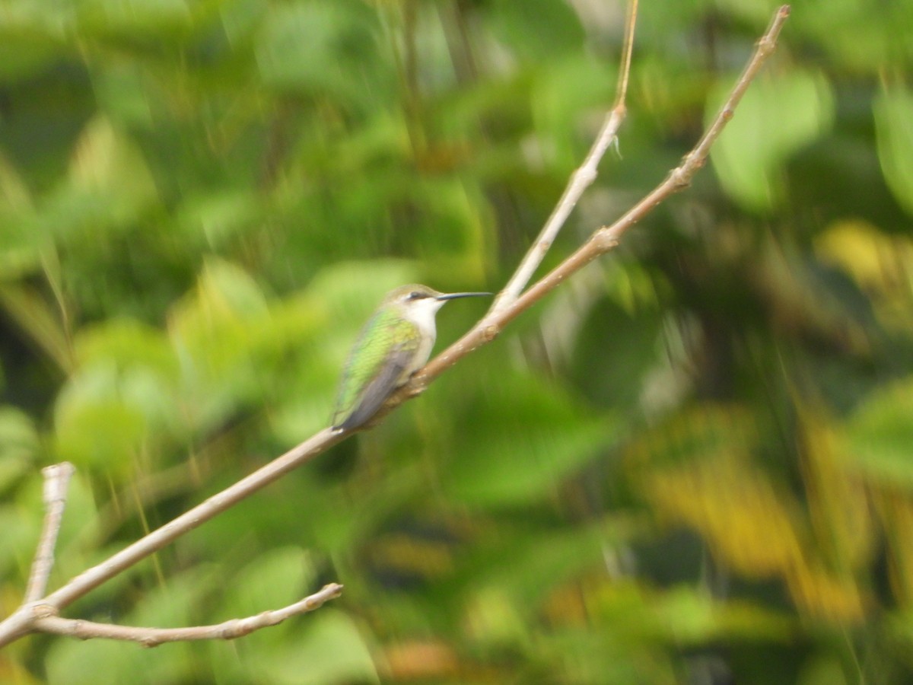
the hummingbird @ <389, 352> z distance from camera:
56.0 centimeters
